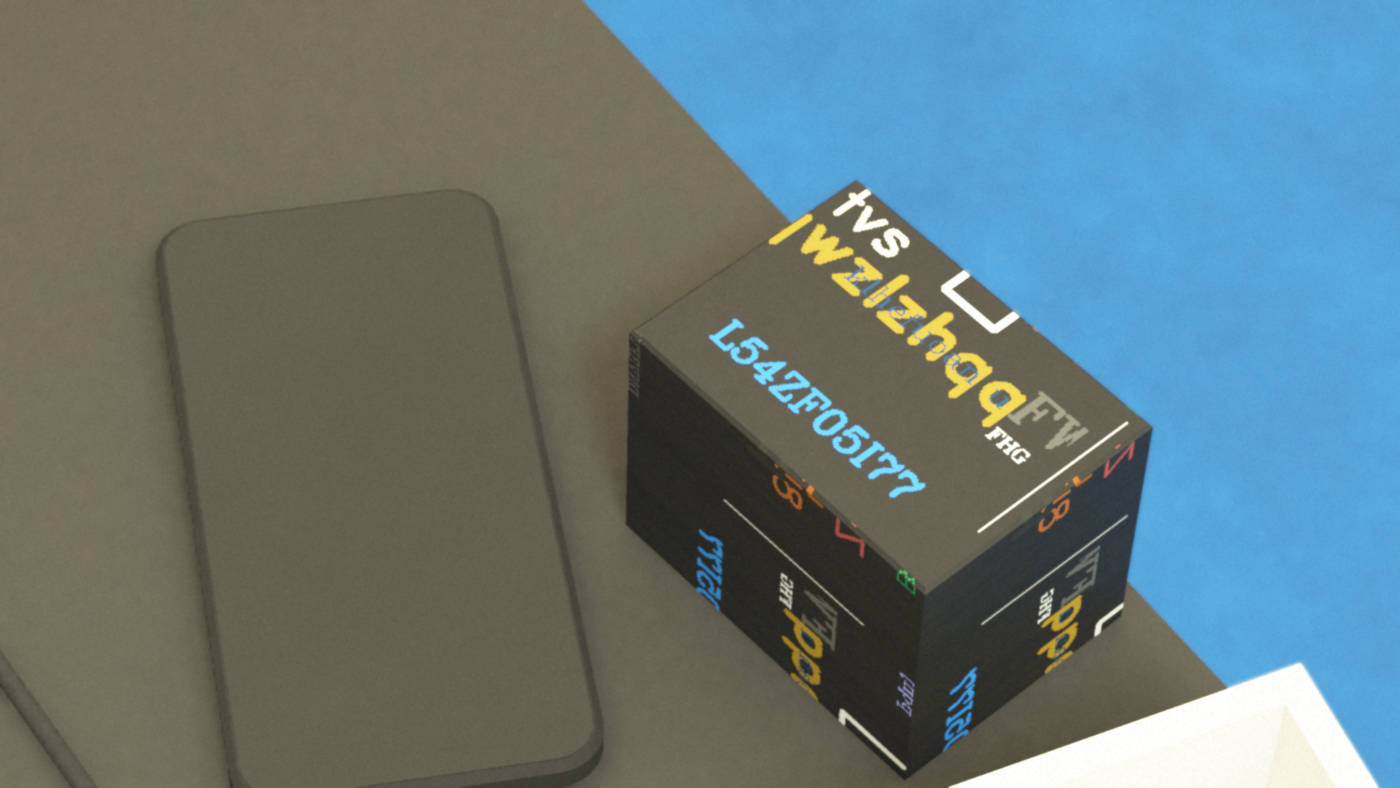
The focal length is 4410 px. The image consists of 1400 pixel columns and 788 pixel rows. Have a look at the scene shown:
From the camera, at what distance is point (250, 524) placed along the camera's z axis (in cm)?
83.6

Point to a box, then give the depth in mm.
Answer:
(882, 475), 781 mm

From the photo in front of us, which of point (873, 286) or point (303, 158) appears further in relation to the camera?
point (303, 158)

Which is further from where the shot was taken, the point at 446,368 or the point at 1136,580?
the point at 1136,580

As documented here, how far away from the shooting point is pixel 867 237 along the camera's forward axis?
2.677ft

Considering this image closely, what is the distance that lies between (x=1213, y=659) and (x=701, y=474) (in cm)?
98.4

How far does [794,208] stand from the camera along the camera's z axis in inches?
75.21

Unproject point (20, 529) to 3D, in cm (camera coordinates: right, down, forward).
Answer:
(-13.0, 2.6, 84.4)

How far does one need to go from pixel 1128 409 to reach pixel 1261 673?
0.989 meters

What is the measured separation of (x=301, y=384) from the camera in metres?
0.857

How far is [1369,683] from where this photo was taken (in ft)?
5.780

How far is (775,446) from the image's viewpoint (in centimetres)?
78.5

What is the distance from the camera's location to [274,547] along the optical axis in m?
0.832

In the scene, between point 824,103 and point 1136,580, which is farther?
point 824,103

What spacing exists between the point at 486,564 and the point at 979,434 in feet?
0.339

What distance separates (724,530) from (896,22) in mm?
1185

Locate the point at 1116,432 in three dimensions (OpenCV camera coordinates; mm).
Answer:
(75, 7, 789)

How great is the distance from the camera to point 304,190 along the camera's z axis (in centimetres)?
89.9
